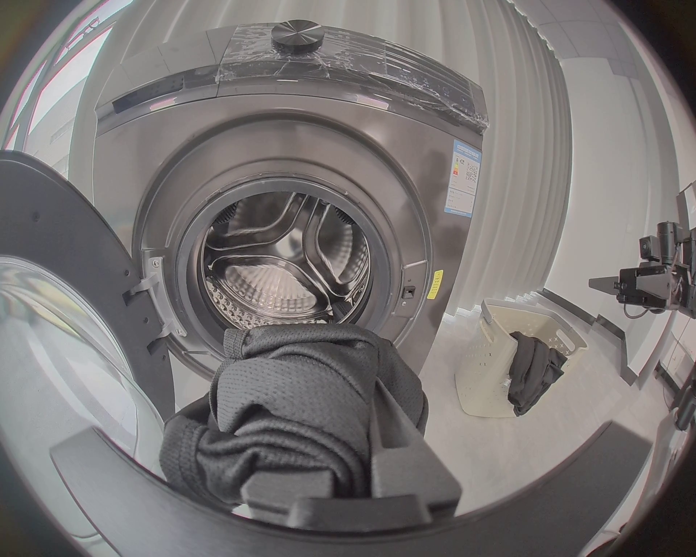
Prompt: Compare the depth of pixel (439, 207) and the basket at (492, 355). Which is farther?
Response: the basket at (492, 355)

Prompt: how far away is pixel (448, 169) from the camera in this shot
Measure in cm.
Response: 22.3 centimeters

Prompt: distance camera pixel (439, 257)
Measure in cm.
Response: 28.2 centimeters

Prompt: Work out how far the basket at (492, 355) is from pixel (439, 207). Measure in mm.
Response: 460 millimeters

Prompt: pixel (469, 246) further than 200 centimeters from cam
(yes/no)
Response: no

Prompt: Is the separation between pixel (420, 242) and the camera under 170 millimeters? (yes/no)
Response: no

